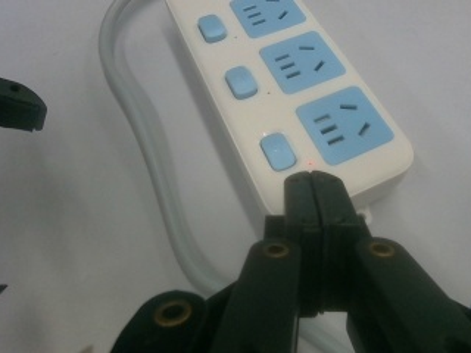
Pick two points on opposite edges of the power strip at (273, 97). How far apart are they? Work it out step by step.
Real size ~ 7.0 cm
Edges: (224, 122), (347, 61)
Size in the image = sqrt((347 - 224)**2 + (122 - 61)**2) = 137 px
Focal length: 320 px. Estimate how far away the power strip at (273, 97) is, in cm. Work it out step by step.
Depth = focal length * real size / size in the image = 320 * 7.0 / 137 = 16.4 cm
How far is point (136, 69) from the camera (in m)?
0.198
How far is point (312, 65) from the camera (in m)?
0.160
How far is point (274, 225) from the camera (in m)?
0.084
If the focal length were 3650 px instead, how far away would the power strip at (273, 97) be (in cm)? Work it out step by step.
Depth = focal length * real size / size in the image = 3650 * 7.0 / 137 = 186.5 cm
